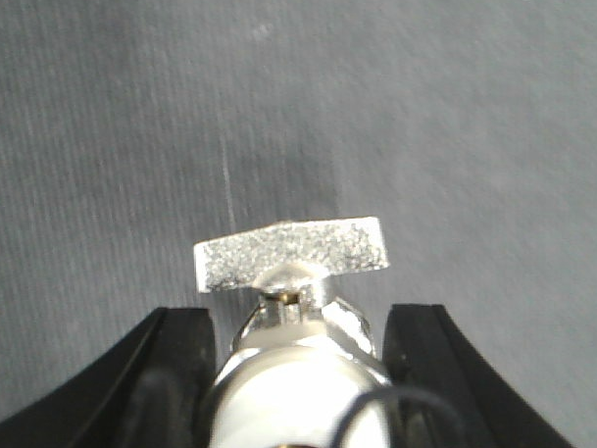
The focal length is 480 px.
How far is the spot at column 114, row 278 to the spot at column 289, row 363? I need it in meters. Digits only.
0.093
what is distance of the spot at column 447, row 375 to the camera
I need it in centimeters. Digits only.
8.4
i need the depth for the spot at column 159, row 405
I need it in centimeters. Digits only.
8.0
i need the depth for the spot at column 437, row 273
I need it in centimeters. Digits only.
17.5
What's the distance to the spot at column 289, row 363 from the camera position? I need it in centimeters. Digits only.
9.3
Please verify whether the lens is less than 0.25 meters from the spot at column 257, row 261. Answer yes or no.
yes
